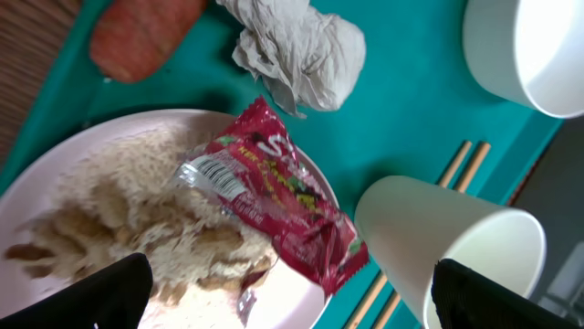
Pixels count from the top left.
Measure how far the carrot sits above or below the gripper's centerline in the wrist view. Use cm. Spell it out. seven centimetres up
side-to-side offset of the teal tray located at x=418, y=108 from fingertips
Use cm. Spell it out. nine centimetres to the right
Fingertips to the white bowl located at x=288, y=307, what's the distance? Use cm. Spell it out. thirteen centimetres
